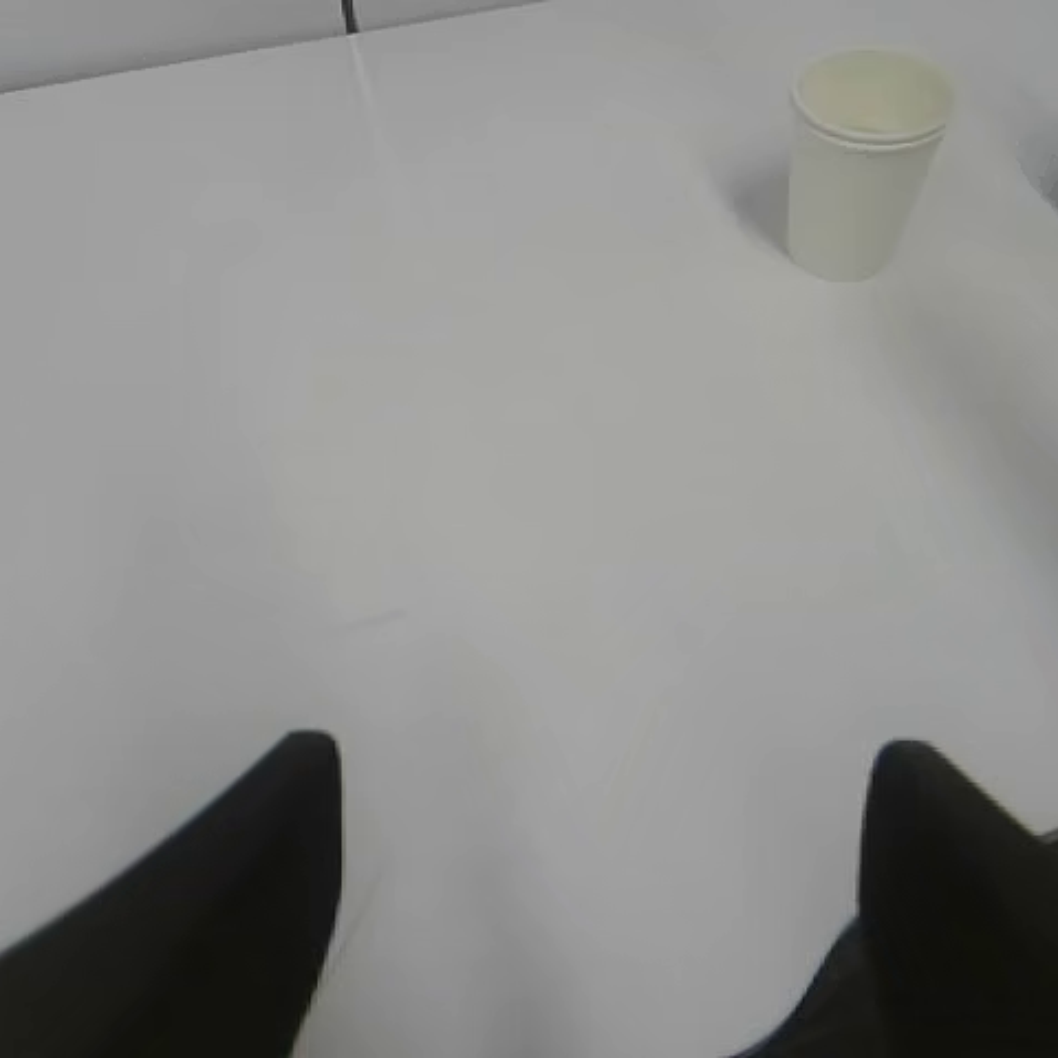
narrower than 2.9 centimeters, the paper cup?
no
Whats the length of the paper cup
10.3 centimeters
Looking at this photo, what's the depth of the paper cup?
52.5 centimeters
